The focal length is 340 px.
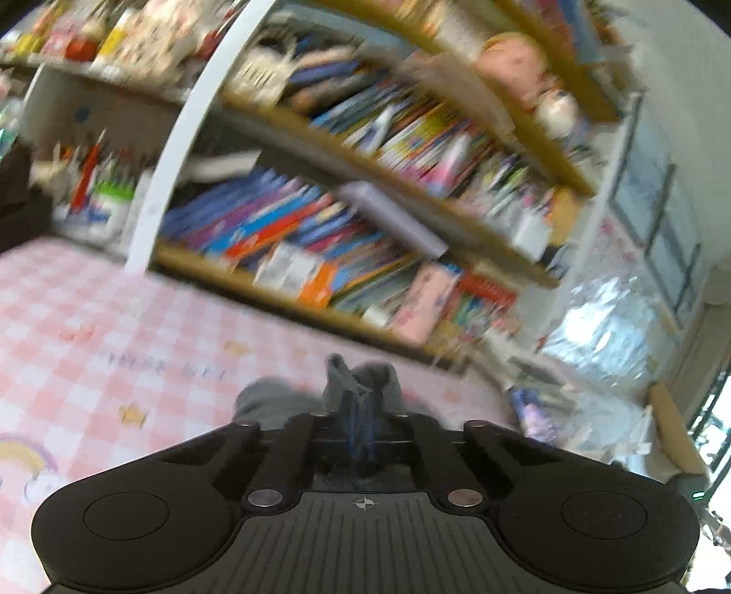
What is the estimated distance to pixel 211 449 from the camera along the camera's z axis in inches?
2.91

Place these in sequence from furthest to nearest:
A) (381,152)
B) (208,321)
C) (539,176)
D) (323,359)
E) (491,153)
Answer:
(539,176)
(491,153)
(381,152)
(323,359)
(208,321)

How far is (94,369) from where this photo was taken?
0.227m

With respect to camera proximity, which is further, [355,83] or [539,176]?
[539,176]

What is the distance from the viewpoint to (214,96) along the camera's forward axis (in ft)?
1.330

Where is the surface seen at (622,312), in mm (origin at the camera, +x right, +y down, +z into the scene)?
(1444, -17, 1529)

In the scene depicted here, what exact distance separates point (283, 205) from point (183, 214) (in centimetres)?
18.6

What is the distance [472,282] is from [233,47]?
2.363ft

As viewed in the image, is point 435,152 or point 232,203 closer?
point 232,203

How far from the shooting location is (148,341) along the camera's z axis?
1.036ft

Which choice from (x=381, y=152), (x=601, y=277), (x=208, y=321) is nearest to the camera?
(x=208, y=321)

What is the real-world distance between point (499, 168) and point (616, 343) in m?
1.617

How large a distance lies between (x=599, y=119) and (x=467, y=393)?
2.999 ft

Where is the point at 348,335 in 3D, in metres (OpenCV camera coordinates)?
(-0.036, 0.041, 0.685)

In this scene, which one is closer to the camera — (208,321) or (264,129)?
(208,321)

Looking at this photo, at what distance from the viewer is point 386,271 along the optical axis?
2.306 feet

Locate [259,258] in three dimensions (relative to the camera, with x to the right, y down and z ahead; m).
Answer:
(-0.197, -0.104, 0.602)

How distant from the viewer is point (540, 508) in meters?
0.051

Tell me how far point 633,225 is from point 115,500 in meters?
1.909

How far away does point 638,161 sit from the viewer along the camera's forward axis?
1121 millimetres

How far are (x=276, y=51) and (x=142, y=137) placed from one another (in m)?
0.397

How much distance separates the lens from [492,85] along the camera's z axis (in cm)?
54.6

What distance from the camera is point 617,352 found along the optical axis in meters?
1.666
